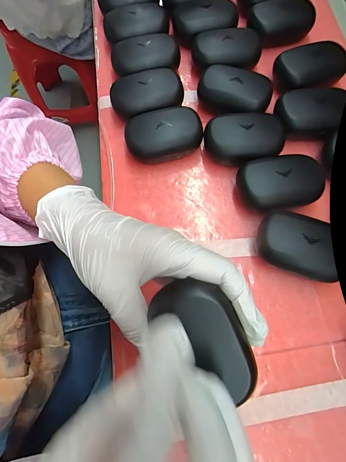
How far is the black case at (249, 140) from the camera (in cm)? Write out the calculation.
Opposite edges: (204, 141), (285, 137)
True size ~ 9.1 cm
Size in the image = sqrt((285 - 204)**2 + (141 - 137)**2) = 81 px
Focal length ~ 260 px
Depth = focal length * true size / size in the image = 260 * 9.1 / 81 = 29.2 cm
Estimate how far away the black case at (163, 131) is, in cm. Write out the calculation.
Opposite edges: (126, 143), (202, 127)
True size ~ 9.0 cm
Size in the image = sqrt((202 - 126)**2 + (143 - 127)**2) = 78 px
Depth = focal length * true size / size in the image = 260 * 9.0 / 78 = 30.0 cm
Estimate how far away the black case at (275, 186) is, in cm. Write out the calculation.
Opposite edges: (236, 188), (324, 175)
True size ~ 9.4 cm
Size in the image = sqrt((324 - 236)**2 + (188 - 175)**2) = 89 px
Depth = focal length * true size / size in the image = 260 * 9.4 / 89 = 27.5 cm
